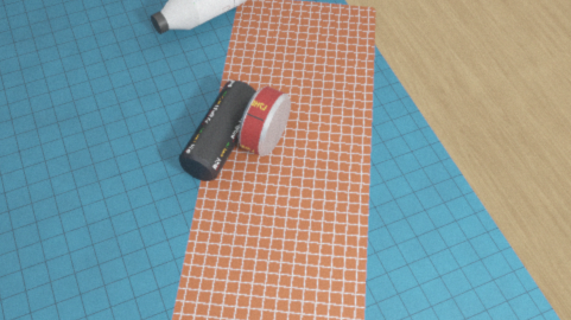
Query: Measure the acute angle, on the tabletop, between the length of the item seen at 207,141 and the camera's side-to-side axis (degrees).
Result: ~66 deg
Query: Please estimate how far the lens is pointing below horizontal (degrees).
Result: ~57 deg
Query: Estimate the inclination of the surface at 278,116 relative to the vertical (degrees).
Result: ~2 deg
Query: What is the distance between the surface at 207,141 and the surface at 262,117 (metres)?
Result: ~0.075 meters
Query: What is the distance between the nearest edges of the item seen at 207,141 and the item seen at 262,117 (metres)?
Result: ~0.005 meters
